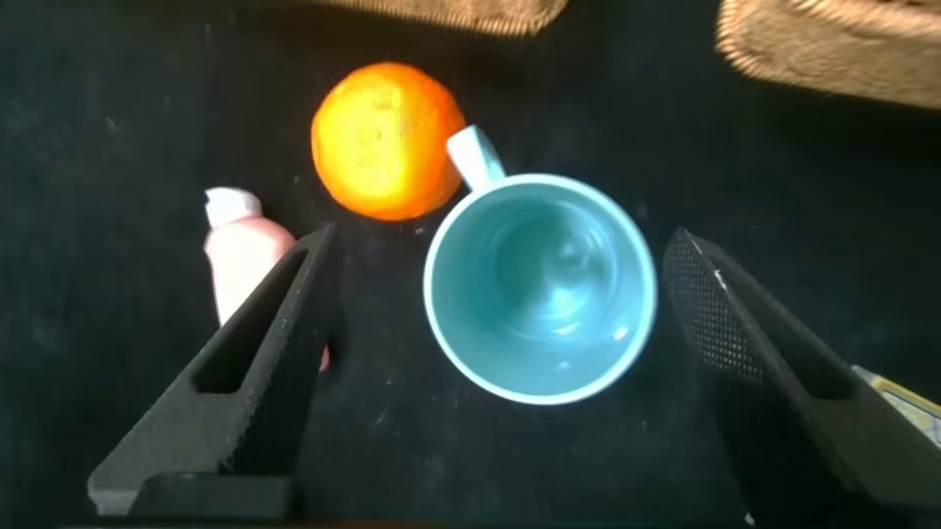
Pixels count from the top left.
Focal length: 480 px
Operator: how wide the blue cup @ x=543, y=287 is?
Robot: 0.079 metres.
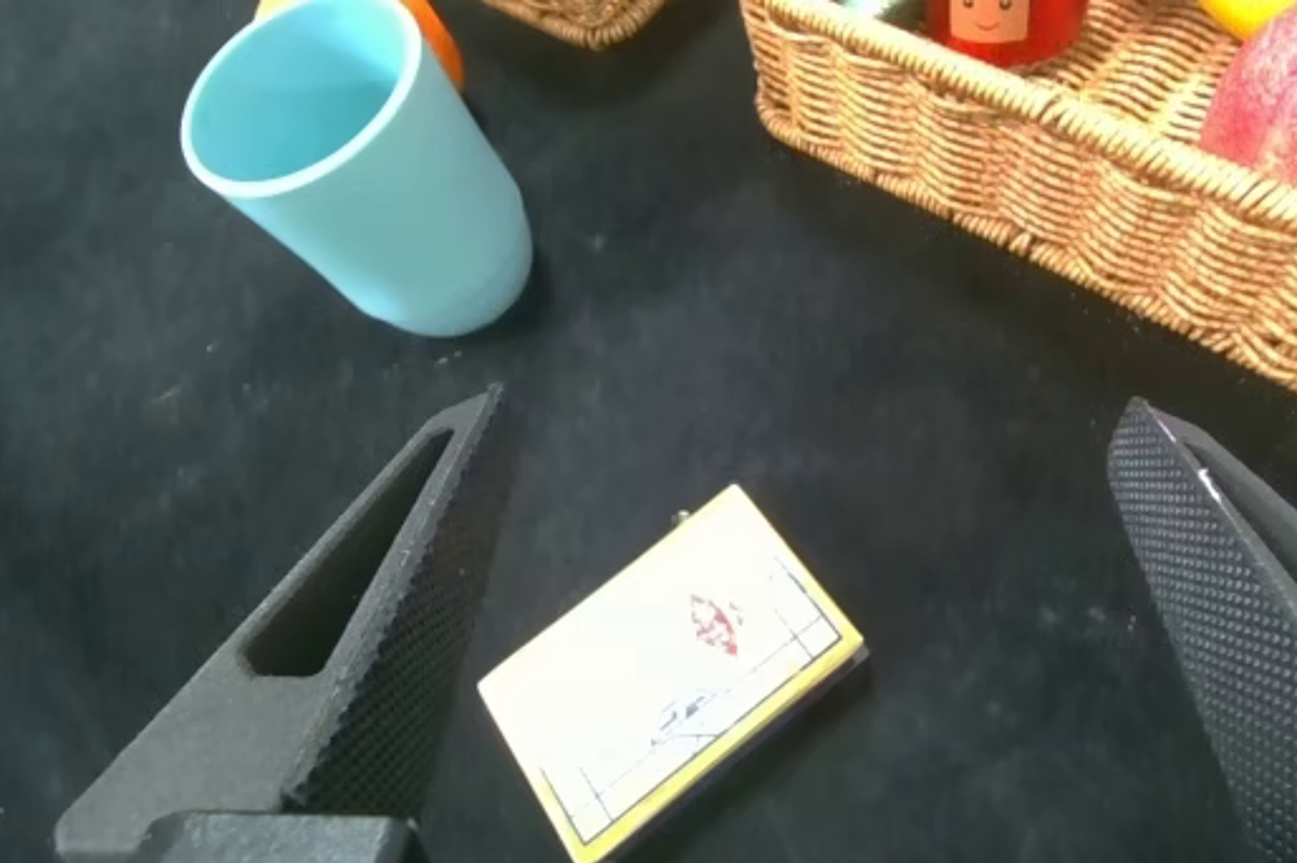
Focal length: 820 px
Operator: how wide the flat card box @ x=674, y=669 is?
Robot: 0.062 metres.
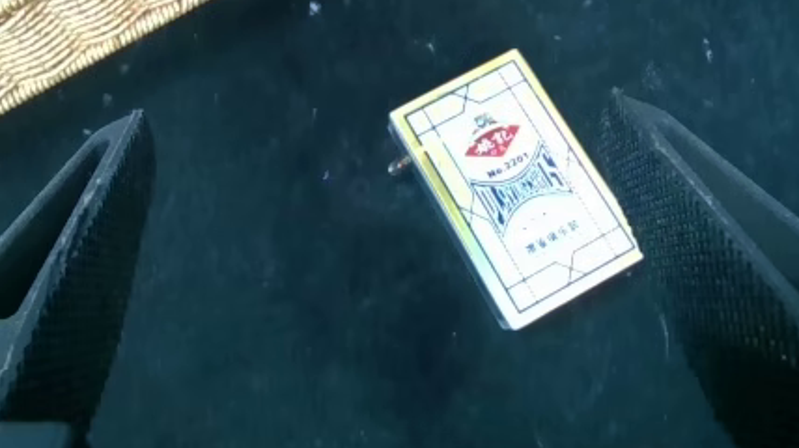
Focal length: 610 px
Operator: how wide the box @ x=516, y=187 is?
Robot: 0.061 metres.
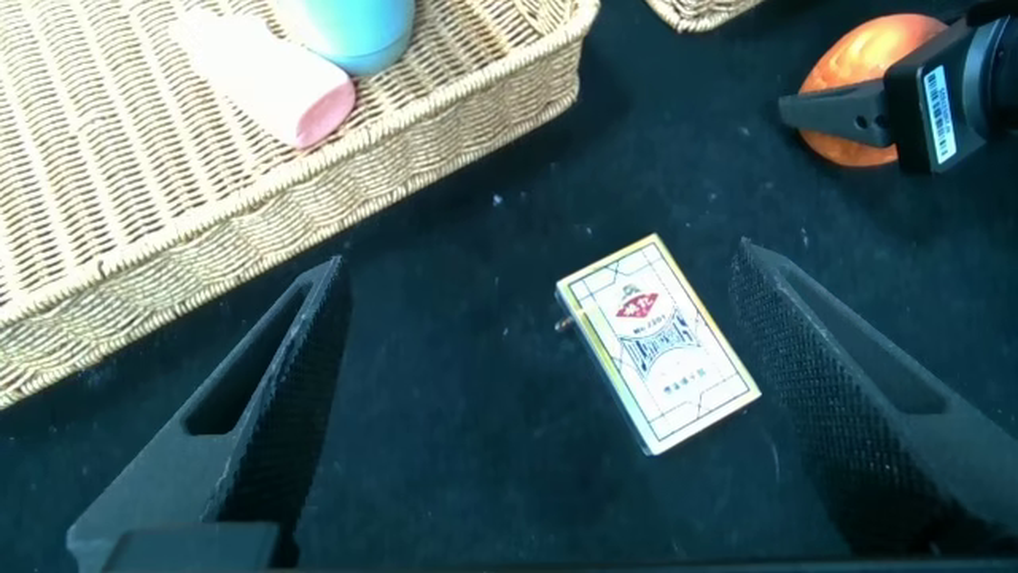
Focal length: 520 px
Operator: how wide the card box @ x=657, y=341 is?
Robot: 0.062 metres.
